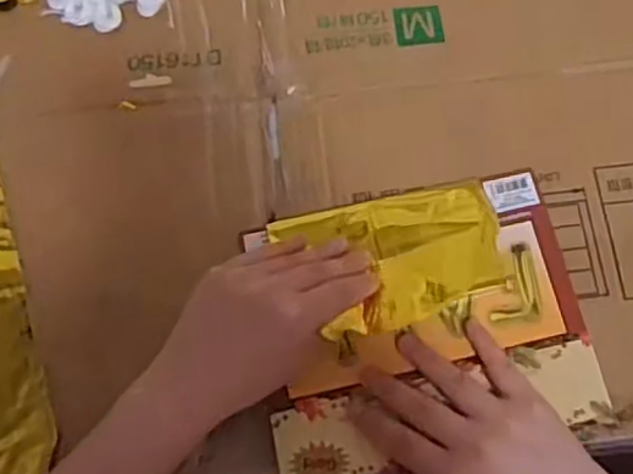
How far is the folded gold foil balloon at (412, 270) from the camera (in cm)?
46.4
